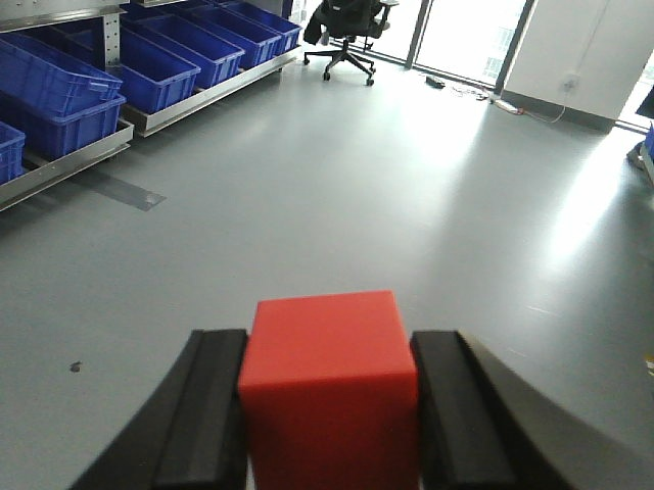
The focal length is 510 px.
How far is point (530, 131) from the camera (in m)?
3.724
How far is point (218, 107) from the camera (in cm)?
302.3
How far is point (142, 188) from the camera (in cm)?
211.9
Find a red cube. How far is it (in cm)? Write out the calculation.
Pixel: (328, 383)
Edges: (239, 392), (416, 390)
Apparent span = √((416 − 239)² + (392 − 390)²) = 177 px
True span ≈ 3.2 cm
Distance from the camera = focal length × true span ÷ apparent span = 510 × 3.2 ÷ 177 = 9.2 cm
